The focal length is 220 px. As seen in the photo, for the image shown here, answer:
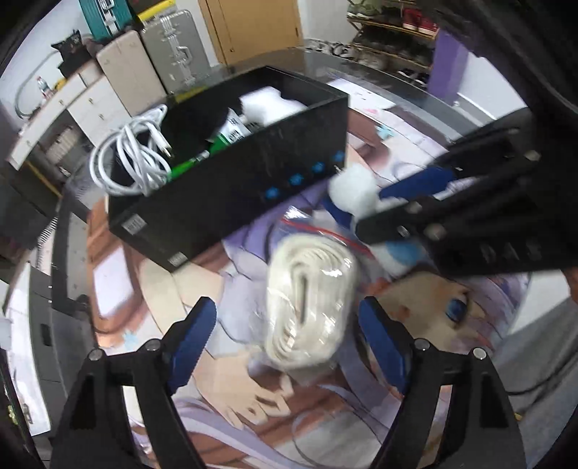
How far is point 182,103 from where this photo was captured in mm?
163

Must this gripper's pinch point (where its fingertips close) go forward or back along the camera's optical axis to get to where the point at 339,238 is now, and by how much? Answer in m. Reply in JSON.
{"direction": "forward", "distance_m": 0.027}

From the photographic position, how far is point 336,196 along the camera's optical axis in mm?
155

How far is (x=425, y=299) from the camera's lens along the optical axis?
5.00 inches

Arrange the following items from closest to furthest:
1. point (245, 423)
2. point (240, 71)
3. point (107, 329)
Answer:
point (245, 423) → point (107, 329) → point (240, 71)

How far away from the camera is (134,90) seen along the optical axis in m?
0.936

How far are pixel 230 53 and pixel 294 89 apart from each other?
6.906 ft

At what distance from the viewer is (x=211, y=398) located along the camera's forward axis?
114 mm

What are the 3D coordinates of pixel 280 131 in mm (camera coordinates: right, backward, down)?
(-4, -121, -65)

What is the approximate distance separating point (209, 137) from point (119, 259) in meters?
0.159

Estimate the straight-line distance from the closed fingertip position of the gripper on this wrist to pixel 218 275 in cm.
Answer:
5.8

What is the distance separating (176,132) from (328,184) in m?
0.157

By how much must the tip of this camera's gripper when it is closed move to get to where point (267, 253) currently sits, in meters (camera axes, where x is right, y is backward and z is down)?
(-0.014, -0.029, -0.025)

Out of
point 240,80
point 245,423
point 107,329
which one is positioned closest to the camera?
point 245,423

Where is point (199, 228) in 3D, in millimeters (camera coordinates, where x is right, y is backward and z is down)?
(-60, -144, -8)

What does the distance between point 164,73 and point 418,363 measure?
1.697m

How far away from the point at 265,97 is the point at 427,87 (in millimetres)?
1296

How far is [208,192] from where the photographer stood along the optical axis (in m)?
0.126

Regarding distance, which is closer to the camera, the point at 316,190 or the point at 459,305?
the point at 459,305

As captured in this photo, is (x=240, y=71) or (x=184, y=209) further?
(x=240, y=71)

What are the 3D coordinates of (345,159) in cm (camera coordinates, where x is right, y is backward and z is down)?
(5.4, -19.3, -7.5)

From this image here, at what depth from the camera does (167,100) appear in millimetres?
395

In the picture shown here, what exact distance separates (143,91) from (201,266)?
62.31 inches

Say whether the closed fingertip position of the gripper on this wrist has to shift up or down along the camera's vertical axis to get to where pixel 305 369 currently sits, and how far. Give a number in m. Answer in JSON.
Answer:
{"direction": "down", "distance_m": 0.045}

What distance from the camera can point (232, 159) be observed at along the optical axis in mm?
118

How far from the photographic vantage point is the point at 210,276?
0.515 feet

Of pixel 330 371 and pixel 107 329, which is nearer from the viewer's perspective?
pixel 330 371
